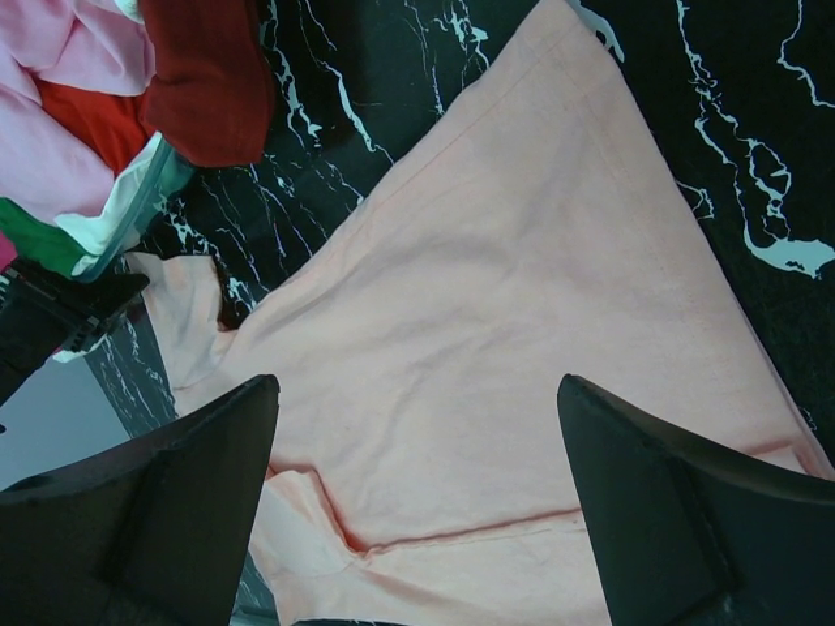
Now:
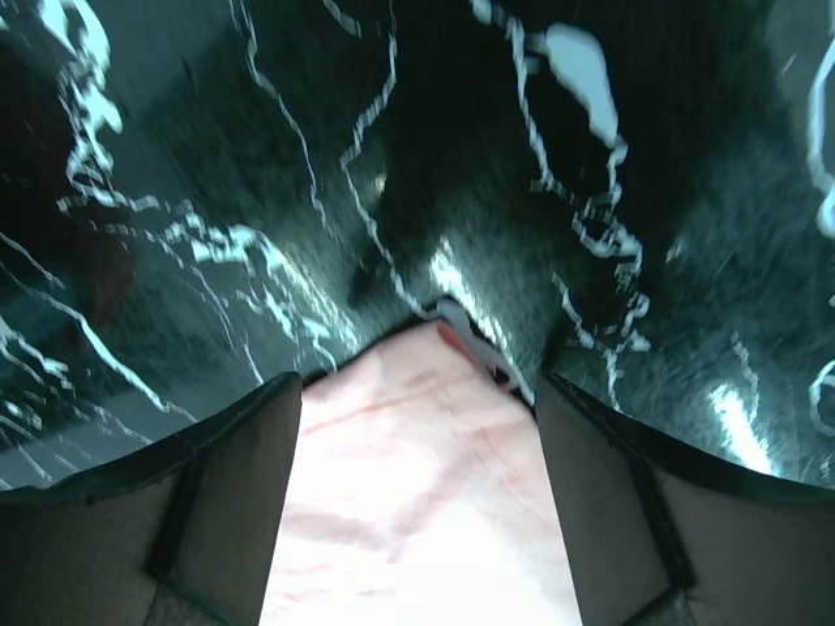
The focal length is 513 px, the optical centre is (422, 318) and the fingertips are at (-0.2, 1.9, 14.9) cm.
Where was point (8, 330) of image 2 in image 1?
[296, 103]
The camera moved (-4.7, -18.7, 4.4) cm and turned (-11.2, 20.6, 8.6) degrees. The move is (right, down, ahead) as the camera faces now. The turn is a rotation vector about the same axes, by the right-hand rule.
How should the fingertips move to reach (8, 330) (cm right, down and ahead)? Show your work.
Same point in image 1: (296, 103)
Lens distortion: small
With the camera's turn undone = (296, 103) rotated by (11.2, -20.6, -8.6) degrees = (-16, -44)
Disparity in y = -44 − 330 = -374 px
Pixels from centre = -44 − 318 = -362 px
Depth = (focal length × move down − pixels from centre × move ahead) / disparity = (513 × (-18.7) − (-362) × 4.4) / (-374) = (-9593.1 − (-1592.8)) / (-374) = -8000.3 / (-374) = 21.4 cm
Right of the camera ≈ -17.6 cm
Down from the camera ≈ 0.5 cm
Offset = (right, down, depth) − fingertips = (-17.6, 0.5, 21.4) − (-0.2, 1.9, 14.9) = (-17.4, -1.4, 6.5) cm
Would closing now pinch that exact spot? no
